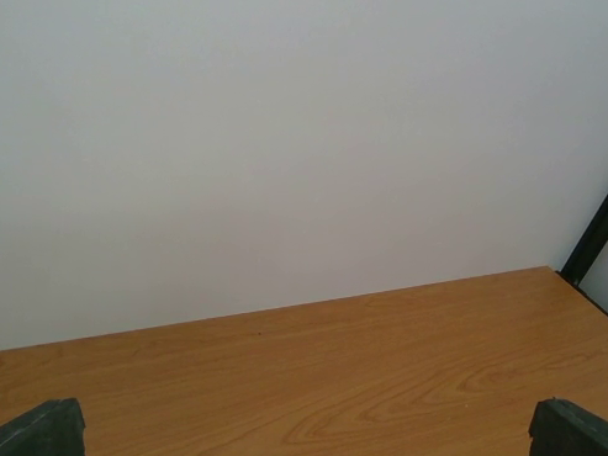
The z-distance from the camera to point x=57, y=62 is 15.9 inches.
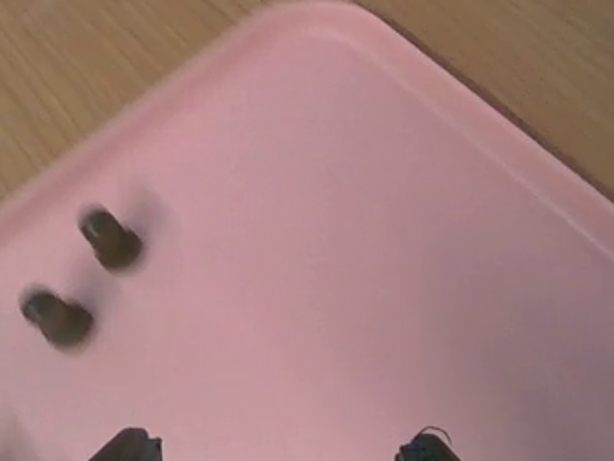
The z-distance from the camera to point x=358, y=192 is 9.4 inches.
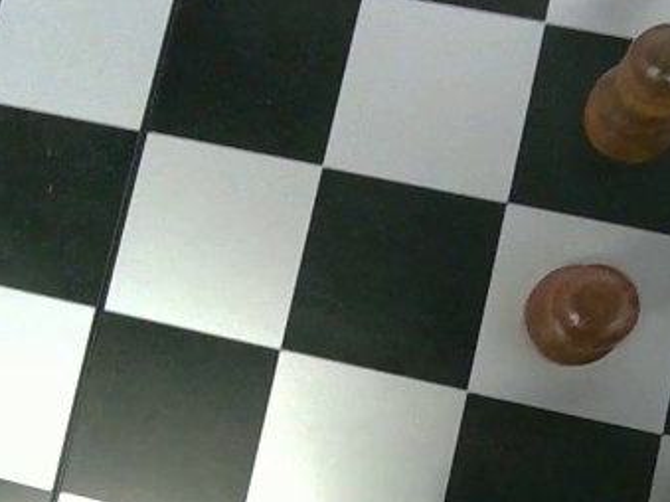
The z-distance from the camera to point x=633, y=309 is 3.8 inches.
